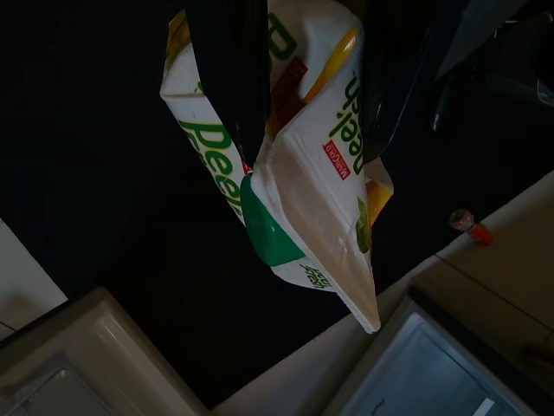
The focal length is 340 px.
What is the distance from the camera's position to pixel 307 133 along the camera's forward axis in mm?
79

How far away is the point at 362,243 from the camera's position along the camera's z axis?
0.313 ft

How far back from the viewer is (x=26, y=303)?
66.8 centimetres

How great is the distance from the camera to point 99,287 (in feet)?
1.972

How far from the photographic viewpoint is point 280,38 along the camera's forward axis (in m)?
0.084

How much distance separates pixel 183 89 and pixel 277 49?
31 millimetres

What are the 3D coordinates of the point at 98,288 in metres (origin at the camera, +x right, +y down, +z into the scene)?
(-0.314, 0.129, 0.598)

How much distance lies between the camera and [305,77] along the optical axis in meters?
0.084

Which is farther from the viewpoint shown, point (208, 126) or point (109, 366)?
point (109, 366)

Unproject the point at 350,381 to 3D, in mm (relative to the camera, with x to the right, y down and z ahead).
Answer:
(143, 328, 670)

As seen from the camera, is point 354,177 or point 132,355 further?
point 132,355

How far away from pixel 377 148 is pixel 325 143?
1.7 centimetres

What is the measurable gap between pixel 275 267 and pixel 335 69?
63 mm

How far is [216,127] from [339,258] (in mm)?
50

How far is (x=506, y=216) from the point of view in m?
0.676

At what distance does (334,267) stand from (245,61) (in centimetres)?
5.3

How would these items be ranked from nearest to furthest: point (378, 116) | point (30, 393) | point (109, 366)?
point (378, 116) < point (30, 393) < point (109, 366)

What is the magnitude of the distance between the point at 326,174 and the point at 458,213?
669 millimetres

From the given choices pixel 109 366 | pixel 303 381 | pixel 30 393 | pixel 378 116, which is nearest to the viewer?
pixel 378 116

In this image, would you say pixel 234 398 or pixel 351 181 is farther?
pixel 234 398

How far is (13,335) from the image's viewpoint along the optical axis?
41.7 cm

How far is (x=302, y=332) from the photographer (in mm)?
696

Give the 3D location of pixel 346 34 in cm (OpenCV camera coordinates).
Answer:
(1.6, -4.2, 8.0)
